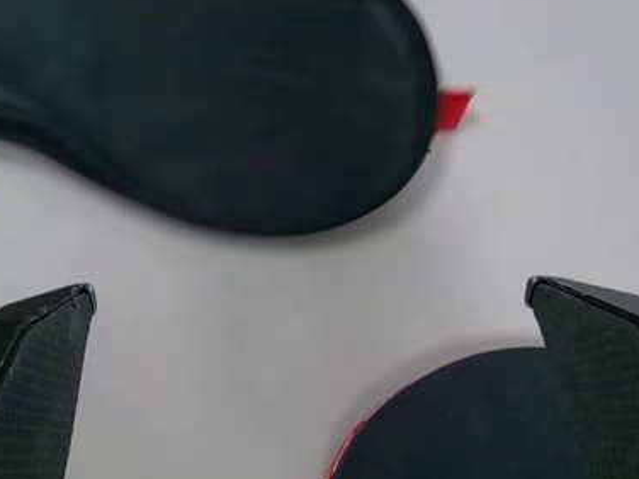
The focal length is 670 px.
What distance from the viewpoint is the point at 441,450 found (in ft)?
0.795

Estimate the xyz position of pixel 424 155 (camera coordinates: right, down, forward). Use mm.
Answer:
(42, -35, 284)

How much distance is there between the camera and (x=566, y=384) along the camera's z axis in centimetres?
10.1

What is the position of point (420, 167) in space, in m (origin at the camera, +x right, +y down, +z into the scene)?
(0.043, -0.031, 0.296)

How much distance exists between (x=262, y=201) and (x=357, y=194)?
0.038 meters

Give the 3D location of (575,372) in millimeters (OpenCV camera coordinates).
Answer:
(36, 19, 98)

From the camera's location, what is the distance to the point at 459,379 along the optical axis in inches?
10.08

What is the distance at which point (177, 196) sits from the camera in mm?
257

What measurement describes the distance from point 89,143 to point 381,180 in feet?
0.388

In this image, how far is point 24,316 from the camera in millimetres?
79

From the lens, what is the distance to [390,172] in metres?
0.278

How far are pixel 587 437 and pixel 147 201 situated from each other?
19.4 centimetres

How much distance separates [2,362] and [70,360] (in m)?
0.023

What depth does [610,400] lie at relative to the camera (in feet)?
0.287

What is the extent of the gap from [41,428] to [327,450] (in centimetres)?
17.1

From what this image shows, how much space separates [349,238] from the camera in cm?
27.4

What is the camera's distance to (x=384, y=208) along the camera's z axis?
11.18 inches
